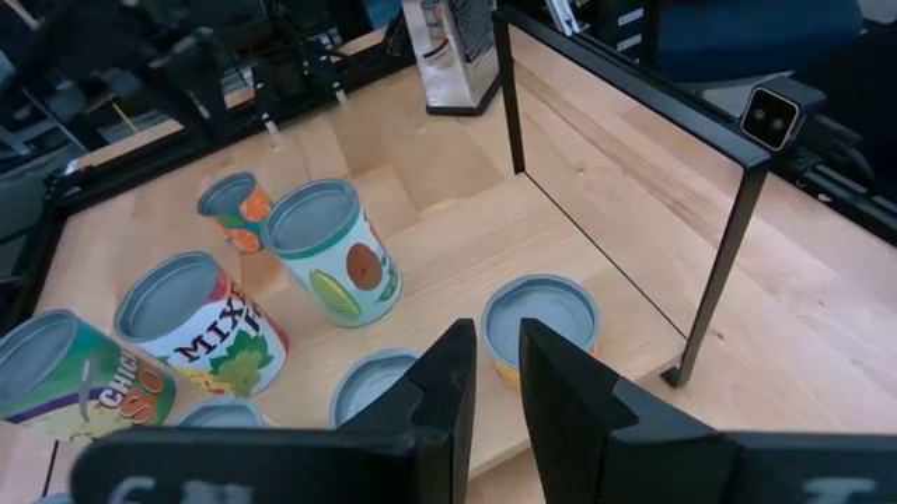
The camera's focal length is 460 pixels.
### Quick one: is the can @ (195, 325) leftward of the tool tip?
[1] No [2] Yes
2

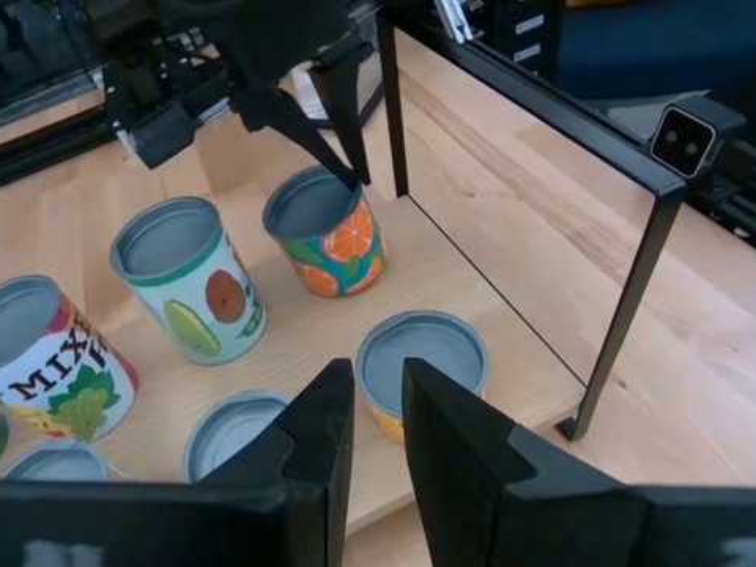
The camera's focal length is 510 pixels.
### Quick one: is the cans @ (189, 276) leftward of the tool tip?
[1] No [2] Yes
2

